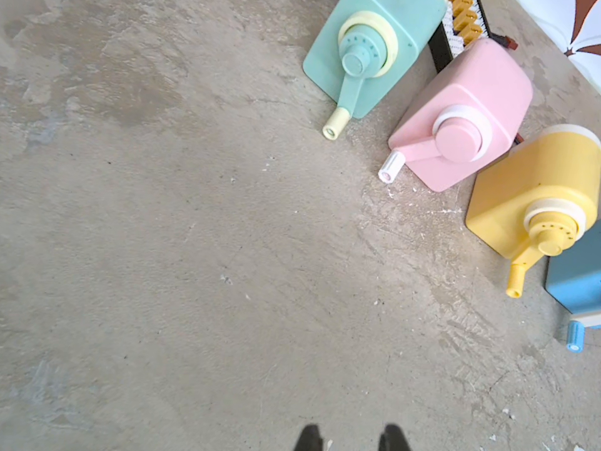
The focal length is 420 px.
Q: Find the depth of point 493,269.
A: Along the camera's viewing axis, point 493,269 is 301 mm out.
Q: Point 183,68 — depth?
A: The distance between the lens and point 183,68 is 254 mm.
Q: From where the camera stands, is point 34,378 or point 368,251 closer?
A: Comparing point 34,378 and point 368,251, the smaller distance from the camera belongs to point 34,378.
Q: Estimate how far from the lens point 19,238 is.
A: The z-distance from the camera to point 19,238 is 198 mm.
Q: depth from camera for point 216,415
A: Point 216,415 is at a depth of 204 mm.
Q: What is the depth value of point 11,53?
A: The range from the camera to point 11,53 is 221 mm.
